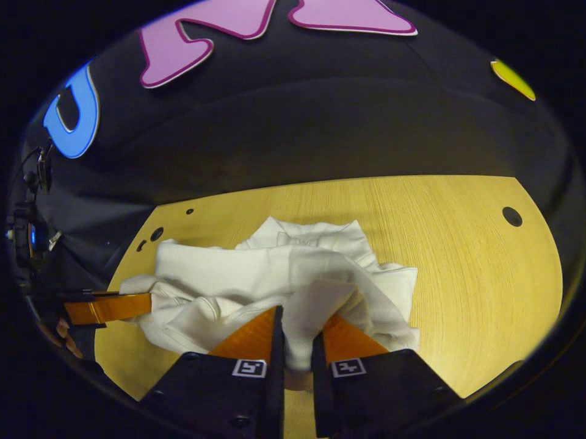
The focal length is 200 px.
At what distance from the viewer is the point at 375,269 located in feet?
0.74

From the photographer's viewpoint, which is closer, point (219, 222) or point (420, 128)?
point (420, 128)

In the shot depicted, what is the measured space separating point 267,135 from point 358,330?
302 millimetres

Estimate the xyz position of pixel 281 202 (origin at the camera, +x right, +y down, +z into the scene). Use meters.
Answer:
(-0.023, -0.038, 0.393)

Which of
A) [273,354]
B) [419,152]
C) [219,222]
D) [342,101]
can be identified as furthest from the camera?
[219,222]

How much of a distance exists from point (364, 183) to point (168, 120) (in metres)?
0.38

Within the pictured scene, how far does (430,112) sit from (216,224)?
0.47 metres

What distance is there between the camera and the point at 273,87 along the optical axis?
0.20 m

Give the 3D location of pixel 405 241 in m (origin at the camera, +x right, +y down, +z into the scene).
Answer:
(0.169, 0.037, 0.259)

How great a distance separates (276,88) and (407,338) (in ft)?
1.15

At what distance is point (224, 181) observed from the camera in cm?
40.1

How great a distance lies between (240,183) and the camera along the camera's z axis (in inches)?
16.15

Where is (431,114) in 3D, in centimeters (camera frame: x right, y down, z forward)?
(21.1, -18.4, 20.1)

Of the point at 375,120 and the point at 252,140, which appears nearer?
the point at 375,120

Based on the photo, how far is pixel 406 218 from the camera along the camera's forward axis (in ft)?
0.94

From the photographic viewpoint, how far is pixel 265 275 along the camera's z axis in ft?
0.73

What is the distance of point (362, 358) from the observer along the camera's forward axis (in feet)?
0.20

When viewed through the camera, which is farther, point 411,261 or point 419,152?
point 419,152

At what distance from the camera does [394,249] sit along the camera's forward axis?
25.7cm

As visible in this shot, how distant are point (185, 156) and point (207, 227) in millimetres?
180

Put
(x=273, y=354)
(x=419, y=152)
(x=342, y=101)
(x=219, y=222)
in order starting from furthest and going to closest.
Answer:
(x=219, y=222) → (x=419, y=152) → (x=342, y=101) → (x=273, y=354)

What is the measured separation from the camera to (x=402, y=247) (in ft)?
0.83

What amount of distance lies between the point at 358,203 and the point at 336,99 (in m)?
0.21
